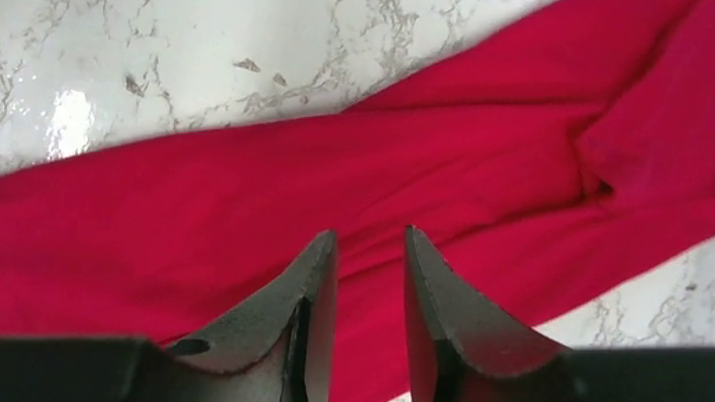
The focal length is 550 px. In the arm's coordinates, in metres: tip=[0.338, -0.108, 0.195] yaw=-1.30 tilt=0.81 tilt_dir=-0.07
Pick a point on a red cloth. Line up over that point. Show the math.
Red cloth: at (580, 146)
Spot straight below the gripper: (268, 172)
Offset right in the picture ≈ 0.221 m
Offset up in the picture ≈ 0.009 m
Picture right, in the arm's axes = (cos(yaw), sin(yaw)) = (cos(-1.30), sin(-1.30)) = (0.267, -0.964)
Picture up, in the arm's axes = (-sin(yaw), cos(yaw)) = (0.964, 0.267)
Move = offset right × picture right + offset up × picture up = 0.221 × (0.267, -0.964) + 0.009 × (0.964, 0.267) = (0.068, -0.211) m
Target = tip + move = (0.338, -0.108) + (0.068, -0.211) = (0.406, -0.319) m
Distance to move = √(0.068² + (-0.211)²) = 0.222 m
Lined up before the move (within 0.02 m)? 0.222 ≥ 0.02, so no
